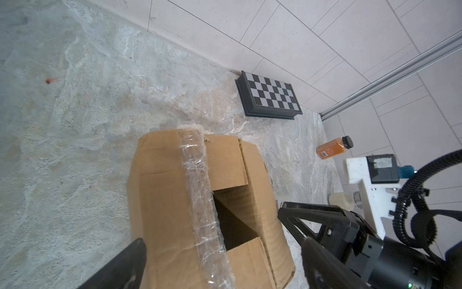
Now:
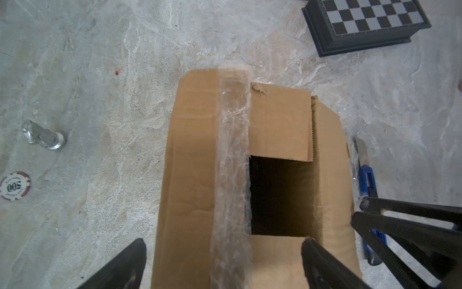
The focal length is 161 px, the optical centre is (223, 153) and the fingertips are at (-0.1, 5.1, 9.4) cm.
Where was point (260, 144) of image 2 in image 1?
[215, 180]
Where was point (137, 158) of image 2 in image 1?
[59, 181]
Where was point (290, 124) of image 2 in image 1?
[230, 161]
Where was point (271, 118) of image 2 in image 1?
[218, 159]
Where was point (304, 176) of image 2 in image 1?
[243, 195]
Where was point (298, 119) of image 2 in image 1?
[234, 157]
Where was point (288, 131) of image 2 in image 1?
[229, 168]
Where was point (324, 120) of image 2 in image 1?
[250, 155]
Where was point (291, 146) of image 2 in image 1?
[234, 177]
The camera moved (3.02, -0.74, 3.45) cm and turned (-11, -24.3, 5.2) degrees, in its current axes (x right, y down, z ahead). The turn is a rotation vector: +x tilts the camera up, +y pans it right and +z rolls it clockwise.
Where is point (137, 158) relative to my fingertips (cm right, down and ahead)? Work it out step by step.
Same point in image 1: (59, 181)
Lens distortion: small
Corrected for the turn = (59, 181) rotated by (11, 24.3, -5.2) degrees = (163, 155)
Disparity in x = 163 - 137 = 26 px
Pixels from centre = 163 - 223 = -60 px
Depth = (focal length * move right - pixels from centre * move ahead) / disparity = (161 * 3.02 - (-60) * 3.45) / 26 = (486.22 - (-207)) / 26 = 693.22 / 26 = 26.7 cm
Right of the camera ~ -14.3 cm
Down from the camera ~ 0.6 cm
Offset = (right, down, depth) - fingertips = (-14.3, 0.6, 26.7) - (-0.1, 5.1, 9.4) = (-14.2, -4.5, 17.3) cm
Is that point where the fingertips would close? no
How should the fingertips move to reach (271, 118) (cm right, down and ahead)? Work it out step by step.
Same point in image 1: (218, 159)
Lens distortion: small
Corrected for the turn = (218, 159) rotated by (11, 24.3, -5.2) degrees = (289, 124)
Disparity in x = 289 - 271 = 18 px
Pixels from centre = 289 - 223 = 66 px
Depth = (focal length * move right - pixels from centre * move ahead) / disparity = (161 * 3.02 - 66 * 3.45) / 18 = (486.22 - 227.7) / 18 = 258.52 / 18 = 14.4 cm
Right of the camera = (x - centre x) * depth / focal length = (271 - 223) * 14.4 / 161 = 4.3 cm
Down from the camera = (y - centre y) * depth / focal length = (118 - 153) * 14.4 / 161 = -3.1 cm
Offset = (right, down, depth) - fingertips = (4.3, -3.1, 14.4) - (-0.1, 5.1, 9.4) = (4.4, -8.2, 5.0) cm
Is that point where the fingertips would close? no
